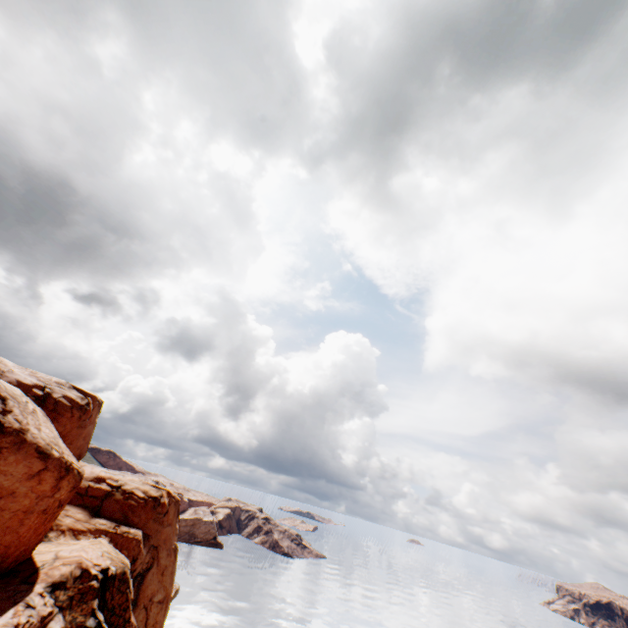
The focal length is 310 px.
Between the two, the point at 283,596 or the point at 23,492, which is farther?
the point at 283,596

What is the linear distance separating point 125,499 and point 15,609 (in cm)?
2343

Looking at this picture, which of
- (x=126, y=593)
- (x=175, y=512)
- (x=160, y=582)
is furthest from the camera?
(x=175, y=512)

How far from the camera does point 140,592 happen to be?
38375mm

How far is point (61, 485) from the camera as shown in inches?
1024

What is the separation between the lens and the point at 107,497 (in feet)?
131

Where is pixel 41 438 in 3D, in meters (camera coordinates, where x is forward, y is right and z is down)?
(25.88, -22.44, 10.23)

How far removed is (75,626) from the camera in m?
21.0

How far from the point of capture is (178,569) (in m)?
76.4

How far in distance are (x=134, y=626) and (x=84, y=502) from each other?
14.2 metres

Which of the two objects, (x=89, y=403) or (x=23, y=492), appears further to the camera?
(x=89, y=403)

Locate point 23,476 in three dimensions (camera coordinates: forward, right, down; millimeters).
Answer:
(23906, -22151, 12364)

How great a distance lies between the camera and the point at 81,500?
3747 centimetres

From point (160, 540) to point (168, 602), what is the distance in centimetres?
774

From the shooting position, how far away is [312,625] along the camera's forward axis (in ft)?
215

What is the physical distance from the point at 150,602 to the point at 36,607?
85.7 feet

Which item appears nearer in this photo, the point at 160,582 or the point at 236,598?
the point at 160,582

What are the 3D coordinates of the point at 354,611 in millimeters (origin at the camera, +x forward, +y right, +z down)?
(79938, 10367, 75816)

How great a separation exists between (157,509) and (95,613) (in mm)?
22418

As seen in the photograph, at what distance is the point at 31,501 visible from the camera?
24141mm

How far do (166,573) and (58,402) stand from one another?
2887cm

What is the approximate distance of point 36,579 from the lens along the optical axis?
22.2 m

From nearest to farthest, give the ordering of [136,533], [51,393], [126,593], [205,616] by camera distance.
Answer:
[126,593] < [51,393] < [136,533] < [205,616]
